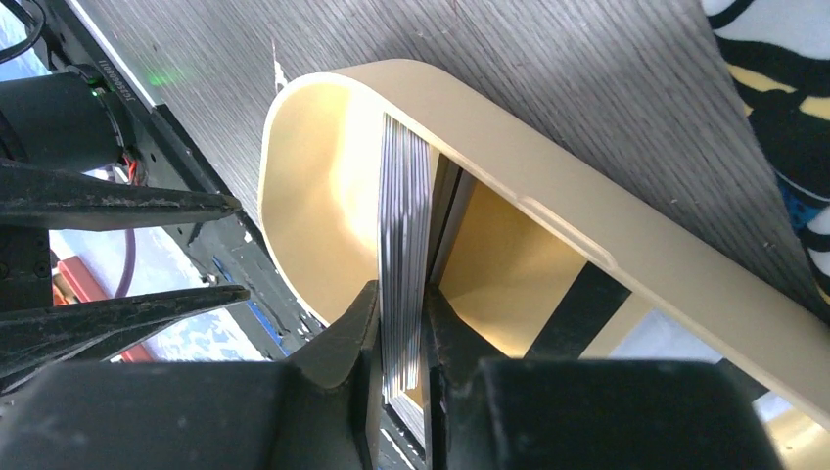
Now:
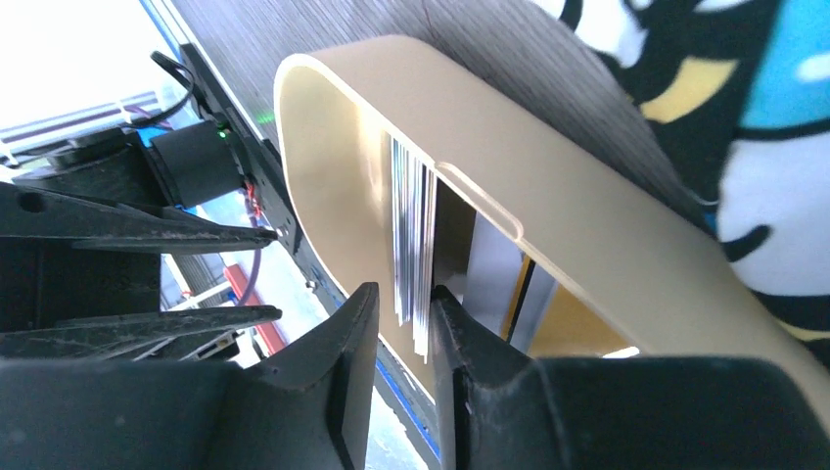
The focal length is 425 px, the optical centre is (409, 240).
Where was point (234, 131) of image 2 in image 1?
[112, 91]
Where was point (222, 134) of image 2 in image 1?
[95, 94]
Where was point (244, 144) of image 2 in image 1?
[127, 109]
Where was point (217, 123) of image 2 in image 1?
[87, 79]
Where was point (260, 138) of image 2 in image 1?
[151, 103]
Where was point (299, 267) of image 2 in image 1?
[192, 259]
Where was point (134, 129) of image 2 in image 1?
out of view
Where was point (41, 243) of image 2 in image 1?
out of view
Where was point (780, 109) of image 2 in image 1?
out of view
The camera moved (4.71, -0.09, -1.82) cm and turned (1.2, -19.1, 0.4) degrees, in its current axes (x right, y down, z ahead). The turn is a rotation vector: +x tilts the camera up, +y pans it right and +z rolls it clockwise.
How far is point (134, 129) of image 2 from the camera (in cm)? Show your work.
Same point in image 1: out of view, so can't triangulate
Depth ~ 31.3 cm
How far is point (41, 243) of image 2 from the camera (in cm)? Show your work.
Same point in image 1: out of view, so can't triangulate
Depth ~ 16.1 cm
